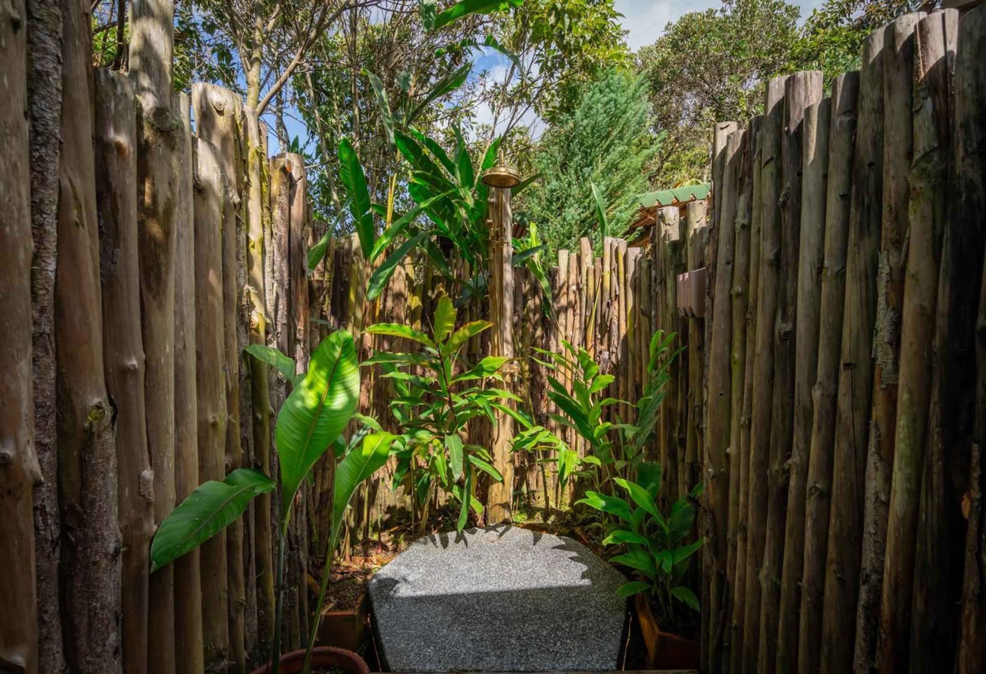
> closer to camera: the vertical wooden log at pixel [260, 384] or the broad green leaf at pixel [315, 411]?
The broad green leaf
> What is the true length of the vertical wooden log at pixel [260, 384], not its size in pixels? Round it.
6 feet
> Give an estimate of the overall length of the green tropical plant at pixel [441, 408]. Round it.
4 feet
